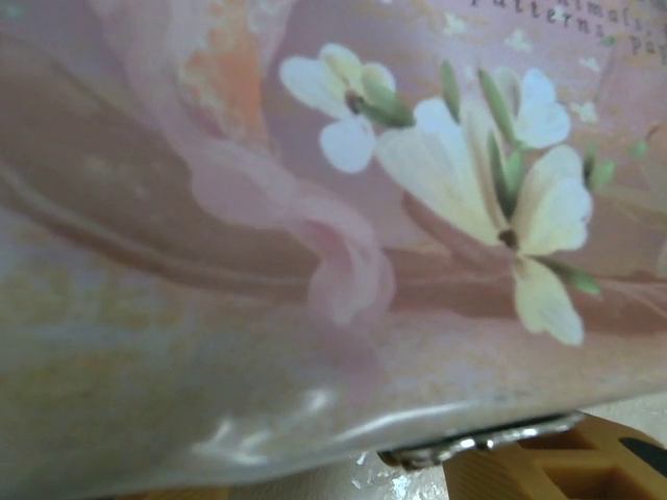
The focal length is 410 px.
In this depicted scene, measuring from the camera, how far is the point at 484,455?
0.210 feet

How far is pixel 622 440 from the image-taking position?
0.06 m

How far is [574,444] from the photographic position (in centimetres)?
6.5

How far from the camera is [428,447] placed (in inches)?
2.47

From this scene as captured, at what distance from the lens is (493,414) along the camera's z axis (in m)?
0.06

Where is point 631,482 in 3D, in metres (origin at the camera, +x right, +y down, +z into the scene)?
(0.040, 0.031, 0.054)

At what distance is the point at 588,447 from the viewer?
61 millimetres

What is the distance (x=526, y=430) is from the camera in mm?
69

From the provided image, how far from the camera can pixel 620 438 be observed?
0.209 feet

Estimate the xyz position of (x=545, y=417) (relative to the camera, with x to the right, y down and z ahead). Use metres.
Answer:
(0.037, 0.028, 0.069)

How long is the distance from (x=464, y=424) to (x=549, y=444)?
0.02m

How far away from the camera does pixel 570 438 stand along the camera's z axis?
2.60 inches

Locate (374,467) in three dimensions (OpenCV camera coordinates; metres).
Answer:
(0.013, 0.061, 0.115)
